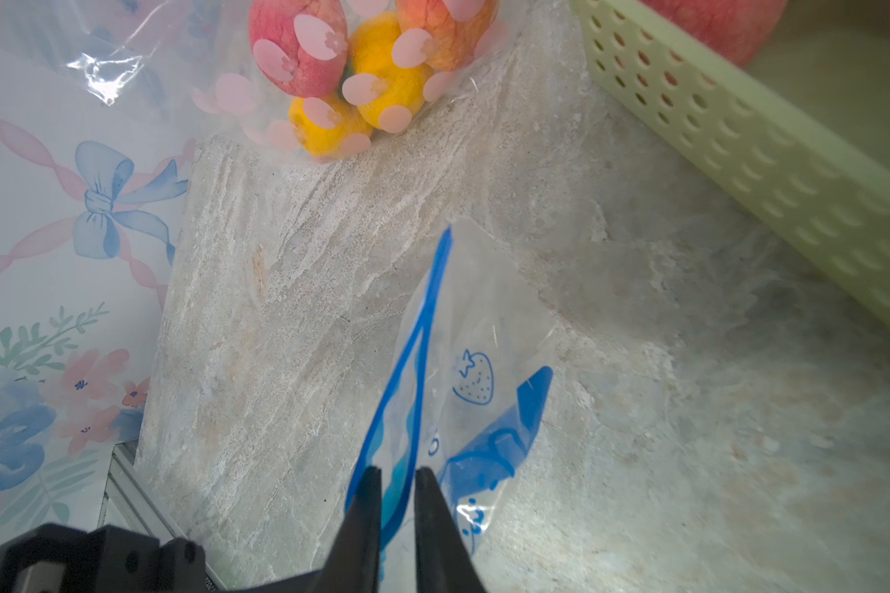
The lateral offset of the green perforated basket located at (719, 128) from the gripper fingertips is 4.9 inches right.
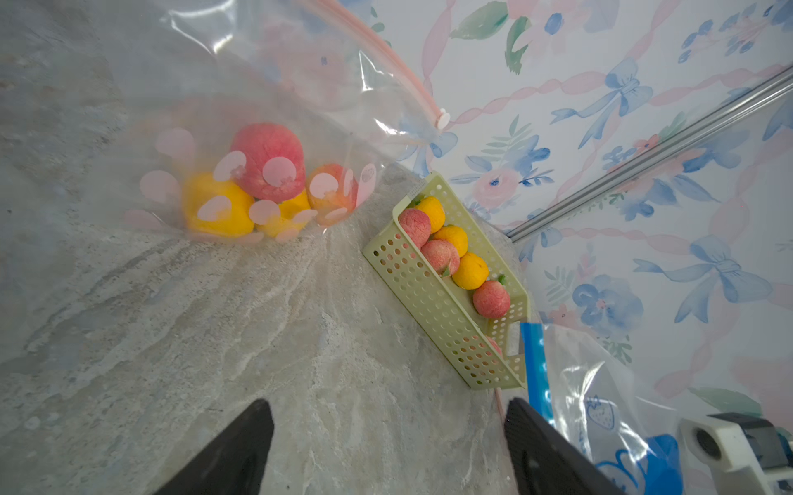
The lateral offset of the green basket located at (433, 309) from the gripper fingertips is 2.3 inches right.
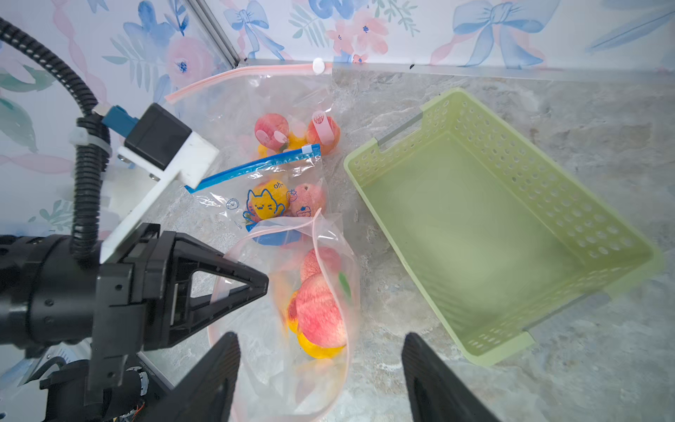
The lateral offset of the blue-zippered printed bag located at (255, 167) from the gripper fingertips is 4.0 inches left.
